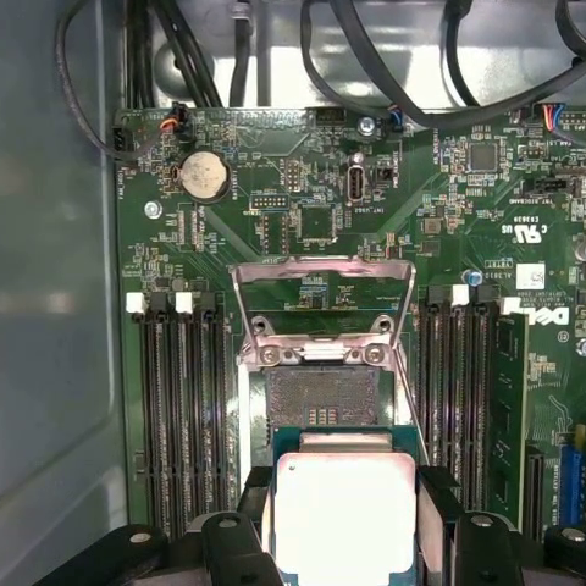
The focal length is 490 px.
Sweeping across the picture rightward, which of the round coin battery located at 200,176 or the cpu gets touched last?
the cpu

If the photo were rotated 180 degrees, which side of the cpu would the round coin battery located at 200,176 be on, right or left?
right

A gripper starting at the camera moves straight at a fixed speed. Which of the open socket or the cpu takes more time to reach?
the open socket

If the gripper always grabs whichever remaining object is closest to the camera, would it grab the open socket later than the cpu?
yes

